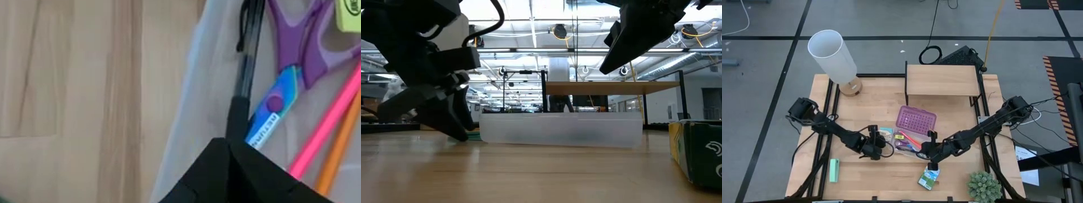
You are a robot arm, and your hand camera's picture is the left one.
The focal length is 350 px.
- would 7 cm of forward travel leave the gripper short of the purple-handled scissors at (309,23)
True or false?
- true
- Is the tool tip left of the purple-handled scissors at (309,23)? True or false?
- true
